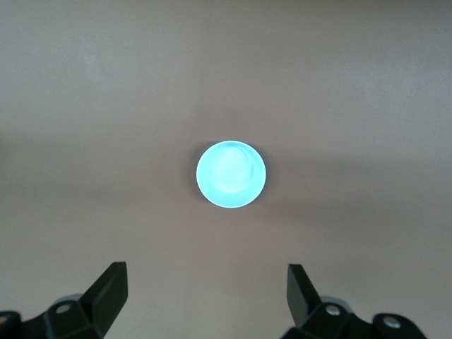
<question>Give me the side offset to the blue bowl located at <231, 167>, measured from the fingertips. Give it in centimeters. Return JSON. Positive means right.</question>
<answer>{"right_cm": 2.1}</answer>
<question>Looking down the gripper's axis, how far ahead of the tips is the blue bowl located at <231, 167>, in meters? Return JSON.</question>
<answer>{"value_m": 0.352}</answer>
